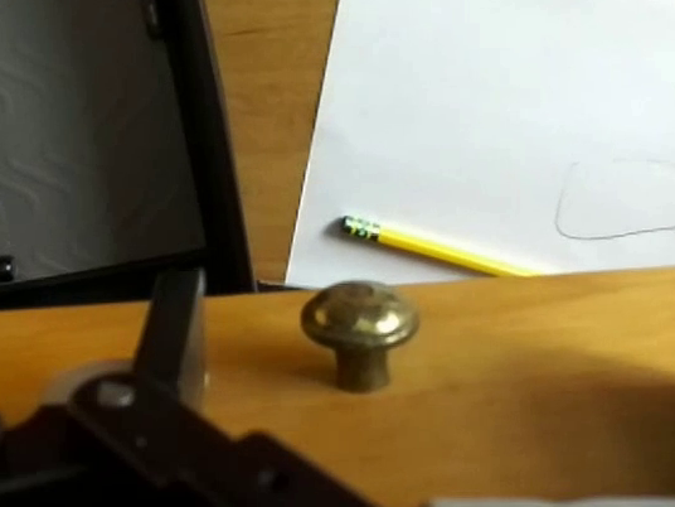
### Tell me how far into the scene the drawer located at (x=554, y=370) sits, measured from the camera.
A. 11.9 cm
B. 17.9 cm
B.

### Pixel (x=222, y=30) and pixel (x=549, y=487): which of them is farther from the lens?
A. pixel (x=222, y=30)
B. pixel (x=549, y=487)
A.

### depth from camera for the pencil located at (x=442, y=249)
A. 26.6 cm
B. 37.4 cm
B.

### Depth to pixel (x=617, y=457), please.
A. 15.5 cm
B. 7.2 cm
A.

### Estimate the distance between the camera and pixel (x=596, y=104).
A. 59.1 cm
B. 35.3 cm
B.

### Say how far the pencil located at (x=442, y=249) is from the drawer located at (x=554, y=370).
A. 11.9 cm
B. 19.7 cm
C. 7.1 cm
D. 32.7 cm
B.

### What's the 3D distance pixel (x=549, y=487) to pixel (x=596, y=104)?
A. 23.3 cm
B. 41.9 cm
C. 13.0 cm
A.

